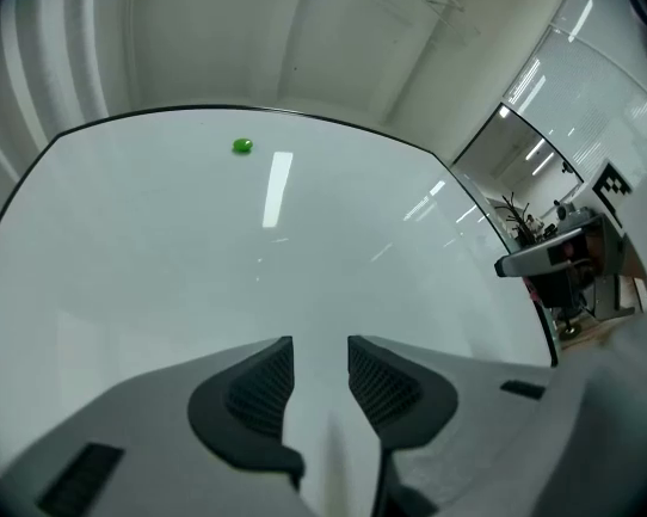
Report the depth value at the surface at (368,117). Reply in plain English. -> The surface at (368,117) appears at a camera distance of 212.0 centimetres.
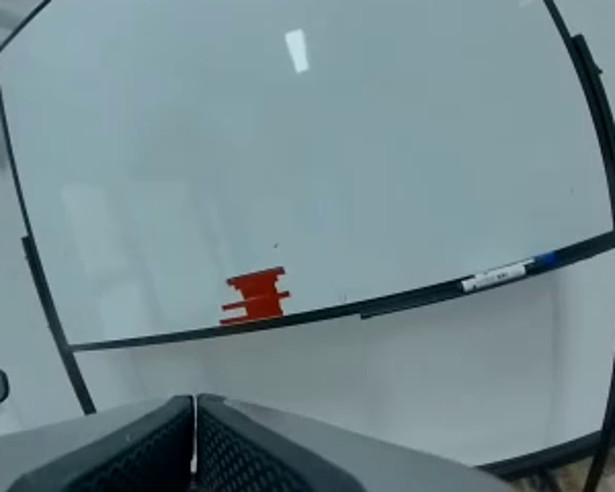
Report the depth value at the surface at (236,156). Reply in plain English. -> The surface at (236,156) appears at a camera distance of 50.8 centimetres.
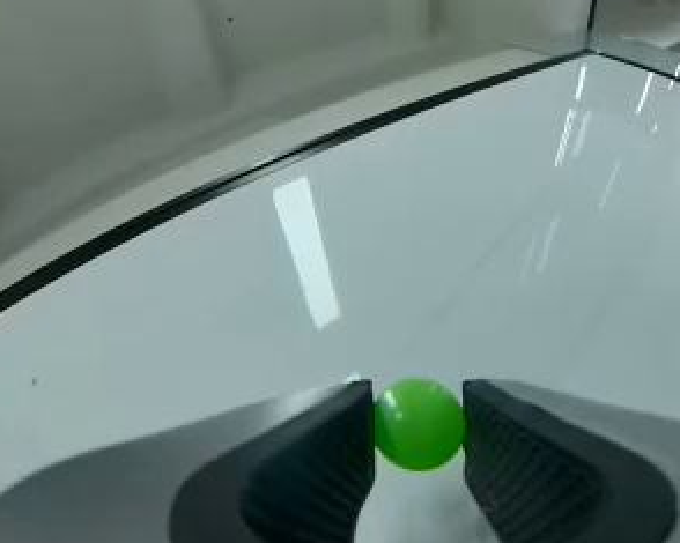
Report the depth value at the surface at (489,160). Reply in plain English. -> The surface at (489,160) appears at a camera distance of 25.5 centimetres.
